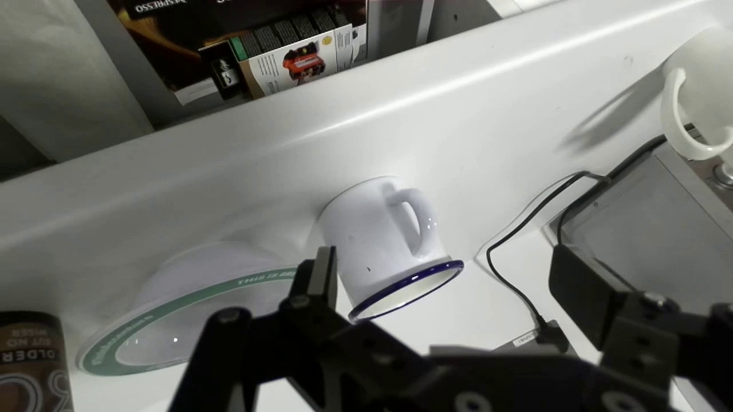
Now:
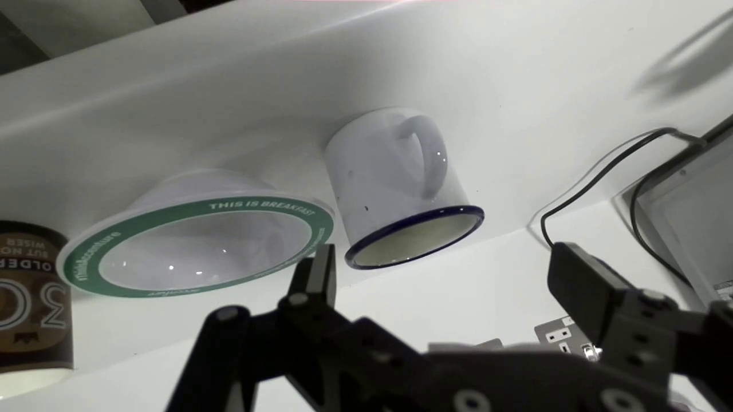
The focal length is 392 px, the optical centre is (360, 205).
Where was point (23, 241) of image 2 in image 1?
[27, 330]
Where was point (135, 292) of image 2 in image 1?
[137, 368]
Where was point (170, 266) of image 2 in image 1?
[175, 339]
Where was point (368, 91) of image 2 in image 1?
[363, 168]
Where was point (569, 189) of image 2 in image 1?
[509, 224]
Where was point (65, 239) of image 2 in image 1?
[59, 321]
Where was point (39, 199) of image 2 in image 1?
[50, 287]
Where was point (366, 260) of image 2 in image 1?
[368, 314]
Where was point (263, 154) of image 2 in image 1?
[267, 225]
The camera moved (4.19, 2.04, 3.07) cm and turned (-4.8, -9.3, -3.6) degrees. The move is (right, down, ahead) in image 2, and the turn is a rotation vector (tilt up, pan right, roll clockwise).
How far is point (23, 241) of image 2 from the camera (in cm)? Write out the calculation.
Match in image 1: (27, 330)
Lens distortion: small
Without the rotation = (27, 330) rotated by (4.8, 9.3, 3.6) degrees = (124, 267)
Shift in x = 124 - 23 = 101 px
Pixels from centre = 124 - 360 = -236 px
Depth = (focal length * move right - pixels from centre * move ahead) / shift = (392 * 4.19 - (-236) * 3.07) / 101 = (1642.48 - (-724.52)) / 101 = 2367 / 101 = 23.4 cm
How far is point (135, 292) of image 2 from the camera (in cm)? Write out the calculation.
Match in image 1: (137, 368)
Lens distortion: small
Without the rotation = (137, 368) rotated by (4.8, 9.3, 3.6) degrees = (212, 309)
Shift in x = 212 - 135 = 77 px
Pixels from centre = 212 - 360 = -148 px
Depth = (focal length * move right - pixels from centre * move ahead) / shift = (392 * 4.19 - (-148) * 3.07) / 77 = (1642.48 - (-454.36)) / 77 = 2096.84 / 77 = 27.2 cm
